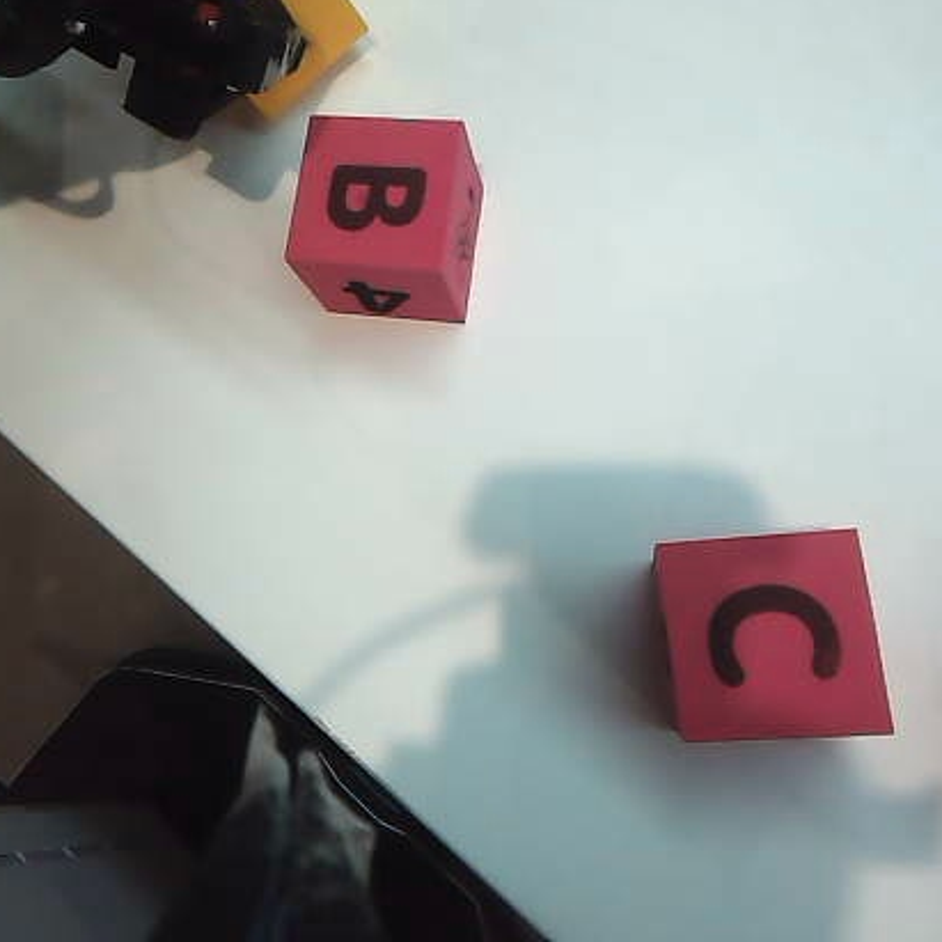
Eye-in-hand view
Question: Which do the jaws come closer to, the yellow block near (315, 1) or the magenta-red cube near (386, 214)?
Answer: It's the magenta-red cube that's closer.

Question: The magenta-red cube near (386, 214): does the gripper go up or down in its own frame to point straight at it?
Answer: The gripper should go down.

